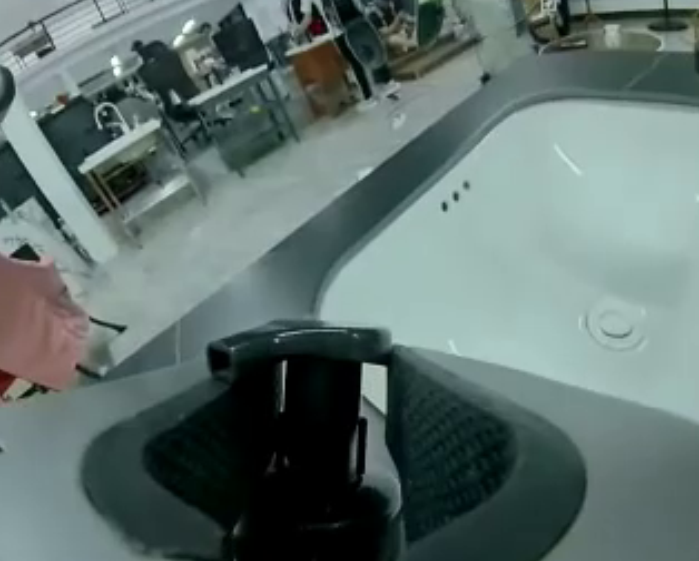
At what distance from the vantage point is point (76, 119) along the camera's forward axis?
2.174 meters

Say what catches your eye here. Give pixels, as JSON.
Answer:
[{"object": "white sink", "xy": [628, 214]}, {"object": "black pump bottle", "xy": [299, 481]}]

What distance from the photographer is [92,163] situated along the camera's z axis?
2.054 m

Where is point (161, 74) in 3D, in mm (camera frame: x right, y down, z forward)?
(-1861, -1906, 2568)

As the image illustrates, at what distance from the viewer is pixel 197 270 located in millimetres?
1984

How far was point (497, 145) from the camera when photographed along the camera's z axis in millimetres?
368

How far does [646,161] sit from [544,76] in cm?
23.4

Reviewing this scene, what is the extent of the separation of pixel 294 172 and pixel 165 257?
114.5 cm

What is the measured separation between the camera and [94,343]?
71.46 inches

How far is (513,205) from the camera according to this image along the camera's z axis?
0.365 metres

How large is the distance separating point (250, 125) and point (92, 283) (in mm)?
1987

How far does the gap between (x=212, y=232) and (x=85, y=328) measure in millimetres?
1097

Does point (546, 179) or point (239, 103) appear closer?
point (546, 179)

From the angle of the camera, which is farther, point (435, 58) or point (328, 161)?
point (435, 58)

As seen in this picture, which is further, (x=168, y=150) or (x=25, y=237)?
(x=168, y=150)

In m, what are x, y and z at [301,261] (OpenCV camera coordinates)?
(-0.045, -0.017, 0.318)

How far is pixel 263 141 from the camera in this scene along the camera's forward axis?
2962 mm

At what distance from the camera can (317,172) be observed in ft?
7.480
